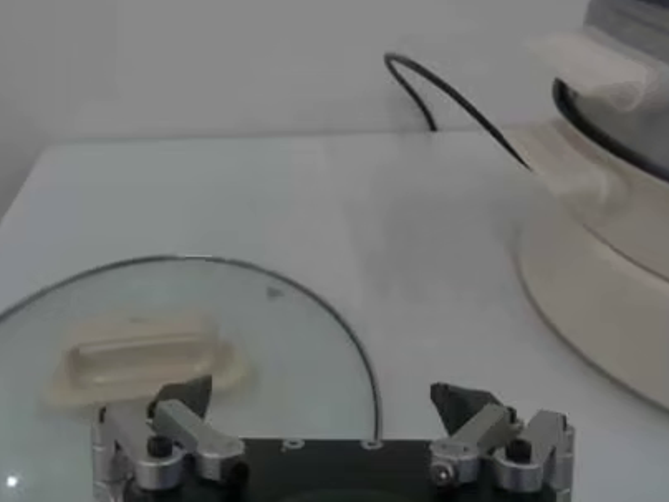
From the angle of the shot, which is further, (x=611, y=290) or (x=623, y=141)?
(x=611, y=290)

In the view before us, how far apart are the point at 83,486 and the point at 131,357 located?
0.073 meters

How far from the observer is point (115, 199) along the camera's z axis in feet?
1.721

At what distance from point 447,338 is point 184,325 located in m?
0.192

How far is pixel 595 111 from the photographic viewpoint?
335 millimetres

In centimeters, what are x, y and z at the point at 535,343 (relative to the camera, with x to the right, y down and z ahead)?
(14.4, 6.7, 40.1)

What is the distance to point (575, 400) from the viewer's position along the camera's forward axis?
0.364 m

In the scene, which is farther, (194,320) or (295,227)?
(295,227)

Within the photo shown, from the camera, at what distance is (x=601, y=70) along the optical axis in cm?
28.9

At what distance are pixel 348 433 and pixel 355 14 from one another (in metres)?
0.441

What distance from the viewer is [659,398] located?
35.1 cm

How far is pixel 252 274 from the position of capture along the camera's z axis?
1.429ft

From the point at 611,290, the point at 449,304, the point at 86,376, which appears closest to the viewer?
the point at 86,376

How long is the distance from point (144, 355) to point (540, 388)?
0.838 feet

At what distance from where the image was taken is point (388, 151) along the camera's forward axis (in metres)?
0.631

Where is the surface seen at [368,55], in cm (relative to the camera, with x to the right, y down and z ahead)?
(3.7, -21.6, 61.2)

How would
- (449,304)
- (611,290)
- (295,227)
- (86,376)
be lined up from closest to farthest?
(86,376) → (611,290) → (449,304) → (295,227)

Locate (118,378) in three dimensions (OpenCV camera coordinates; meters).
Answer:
(-0.125, 0.074, 0.306)

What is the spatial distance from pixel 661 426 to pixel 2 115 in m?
0.669

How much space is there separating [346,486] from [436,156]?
1.715 ft

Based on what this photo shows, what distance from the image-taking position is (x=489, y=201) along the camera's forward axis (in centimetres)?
55.4

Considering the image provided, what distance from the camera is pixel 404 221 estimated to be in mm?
518

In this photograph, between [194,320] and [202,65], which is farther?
[202,65]
